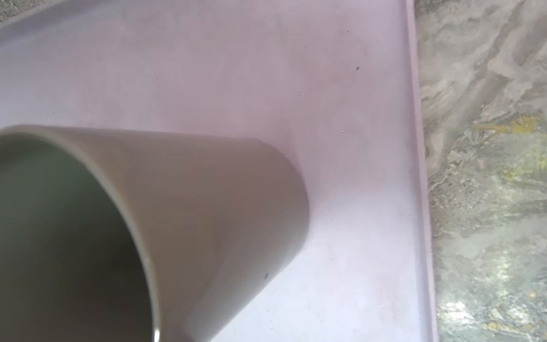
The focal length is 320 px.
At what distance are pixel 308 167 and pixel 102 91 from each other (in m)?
0.15

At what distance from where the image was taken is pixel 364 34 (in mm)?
162

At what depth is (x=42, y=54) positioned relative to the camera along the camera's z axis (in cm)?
25.3

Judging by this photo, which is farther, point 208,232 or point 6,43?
point 6,43

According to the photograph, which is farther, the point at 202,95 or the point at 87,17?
the point at 87,17

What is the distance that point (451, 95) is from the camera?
15.0 centimetres

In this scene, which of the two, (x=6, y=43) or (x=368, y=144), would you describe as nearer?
(x=368, y=144)

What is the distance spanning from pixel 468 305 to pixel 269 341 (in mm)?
117

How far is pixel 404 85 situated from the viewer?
0.15 m

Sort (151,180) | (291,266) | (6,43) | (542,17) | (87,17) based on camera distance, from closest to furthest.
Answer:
(151,180) → (542,17) → (291,266) → (87,17) → (6,43)

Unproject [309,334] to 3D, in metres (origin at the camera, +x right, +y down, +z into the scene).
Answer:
(0.022, 0.091, 0.185)

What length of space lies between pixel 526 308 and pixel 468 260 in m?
0.03

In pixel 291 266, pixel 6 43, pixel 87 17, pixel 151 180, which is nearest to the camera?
pixel 151 180

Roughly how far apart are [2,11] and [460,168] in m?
0.33

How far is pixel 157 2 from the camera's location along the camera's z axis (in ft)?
0.69

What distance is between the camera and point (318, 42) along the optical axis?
17.2 cm

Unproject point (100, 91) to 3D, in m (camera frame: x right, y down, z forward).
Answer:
(-0.113, -0.048, 0.235)

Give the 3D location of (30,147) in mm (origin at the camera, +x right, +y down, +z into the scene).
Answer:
(-70, -6, 104)

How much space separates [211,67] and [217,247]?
0.12 metres

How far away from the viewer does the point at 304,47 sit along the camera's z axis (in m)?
0.17

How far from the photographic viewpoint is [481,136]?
0.15 metres

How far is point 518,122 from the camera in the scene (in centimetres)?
13.9

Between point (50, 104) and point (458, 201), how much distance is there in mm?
275
